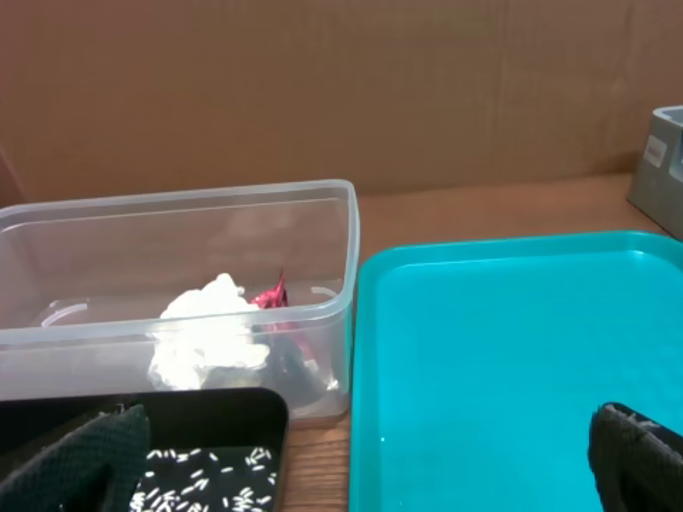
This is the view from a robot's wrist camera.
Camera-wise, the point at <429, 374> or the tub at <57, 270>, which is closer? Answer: The point at <429, 374>, it seems.
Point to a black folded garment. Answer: I can't spot any black folded garment.
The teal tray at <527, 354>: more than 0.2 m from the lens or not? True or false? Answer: True
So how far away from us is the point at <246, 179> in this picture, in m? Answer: Looks like 0.634 m.
